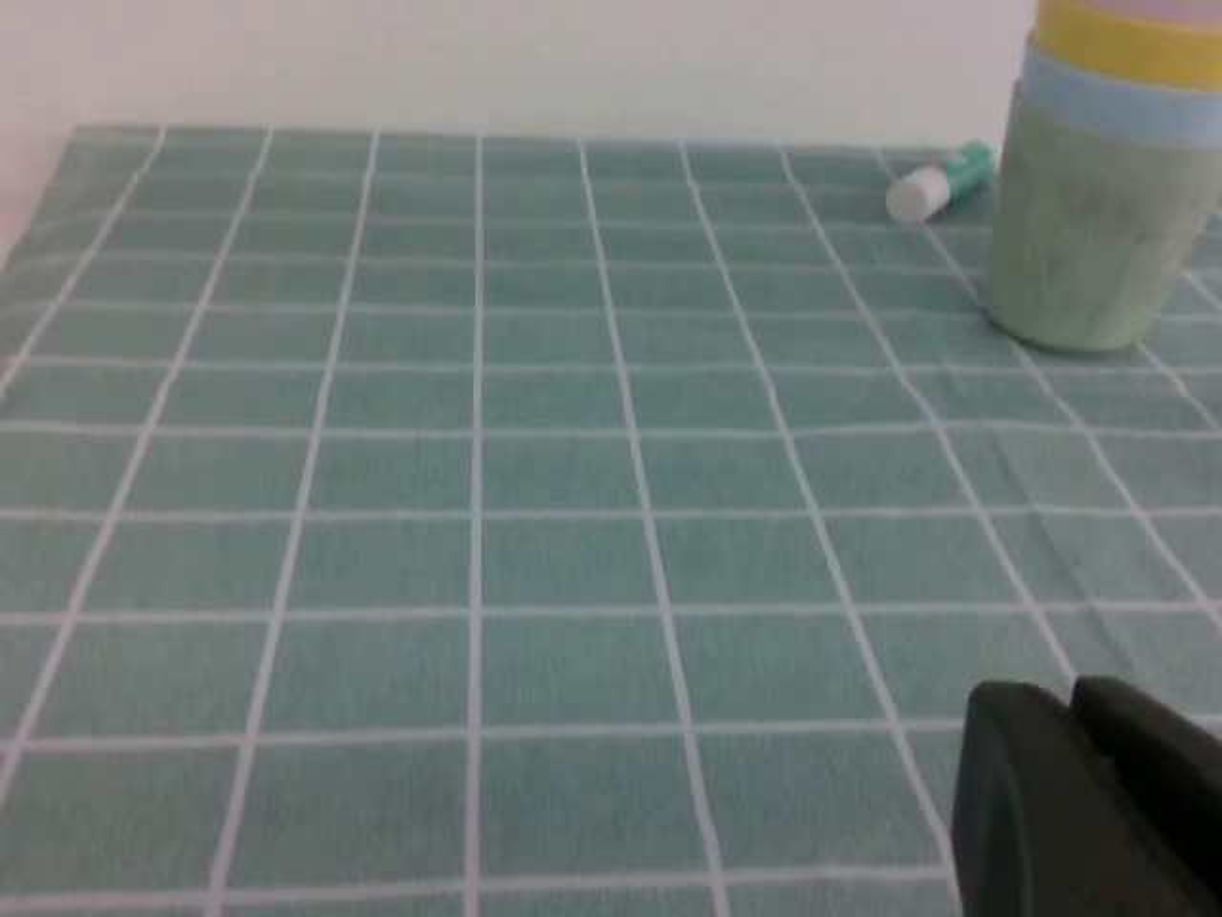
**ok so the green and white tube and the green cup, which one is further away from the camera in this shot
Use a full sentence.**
In this photo, of the green and white tube and the green cup, the more distant one is the green and white tube.

